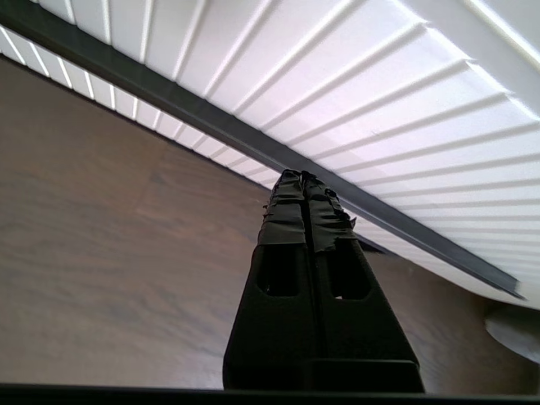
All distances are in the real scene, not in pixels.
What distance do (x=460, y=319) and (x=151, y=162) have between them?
636mm

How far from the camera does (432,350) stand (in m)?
0.67

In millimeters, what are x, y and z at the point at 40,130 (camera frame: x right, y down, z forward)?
(-281, -88, 438)

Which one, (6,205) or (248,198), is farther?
(248,198)

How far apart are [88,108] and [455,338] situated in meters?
0.74

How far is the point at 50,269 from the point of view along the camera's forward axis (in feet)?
1.43

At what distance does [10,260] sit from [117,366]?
0.18m

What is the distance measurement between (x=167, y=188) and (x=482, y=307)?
0.66 meters

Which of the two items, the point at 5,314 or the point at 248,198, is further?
the point at 248,198

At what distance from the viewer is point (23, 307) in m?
0.42

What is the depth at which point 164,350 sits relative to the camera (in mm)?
482

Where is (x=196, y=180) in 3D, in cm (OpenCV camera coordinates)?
(-10.4, -3.1, 50.7)

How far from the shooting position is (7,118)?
425 mm

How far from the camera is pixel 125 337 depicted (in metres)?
0.46

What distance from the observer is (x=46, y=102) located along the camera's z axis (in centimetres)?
44.2

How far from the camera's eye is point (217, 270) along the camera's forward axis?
51.4cm

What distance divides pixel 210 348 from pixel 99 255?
0.20 metres

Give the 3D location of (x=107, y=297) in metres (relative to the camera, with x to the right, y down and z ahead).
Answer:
(-0.208, 0.122, 0.458)

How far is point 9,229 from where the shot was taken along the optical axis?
42.1cm

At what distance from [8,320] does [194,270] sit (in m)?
0.22
